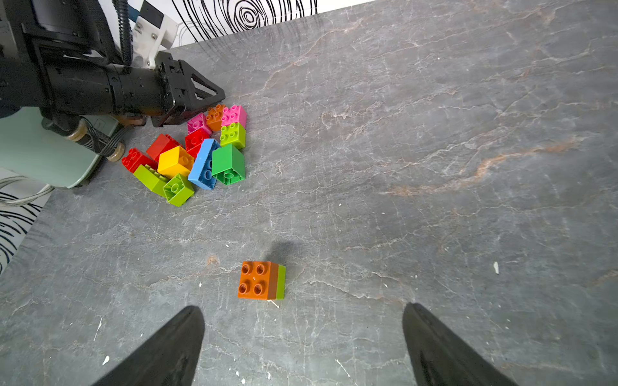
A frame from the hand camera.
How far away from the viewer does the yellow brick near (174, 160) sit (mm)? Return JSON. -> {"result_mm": 323}
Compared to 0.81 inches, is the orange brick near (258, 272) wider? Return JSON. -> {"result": true}
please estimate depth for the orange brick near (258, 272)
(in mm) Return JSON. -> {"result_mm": 206}
